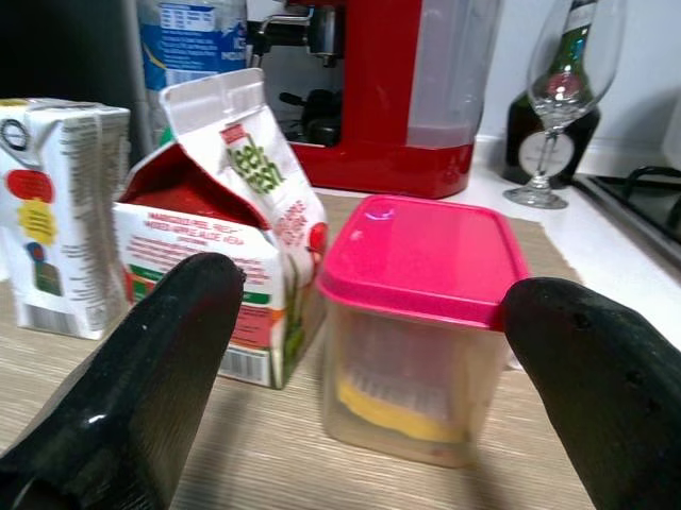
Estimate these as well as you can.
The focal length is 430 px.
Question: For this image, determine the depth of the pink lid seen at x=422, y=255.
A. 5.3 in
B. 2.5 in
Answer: A

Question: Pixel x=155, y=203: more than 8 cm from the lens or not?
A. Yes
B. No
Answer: A

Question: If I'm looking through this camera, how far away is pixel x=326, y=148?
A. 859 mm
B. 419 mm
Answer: B

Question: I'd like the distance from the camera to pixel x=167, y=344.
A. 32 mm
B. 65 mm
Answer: B

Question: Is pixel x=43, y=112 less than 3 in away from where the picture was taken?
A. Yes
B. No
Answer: B

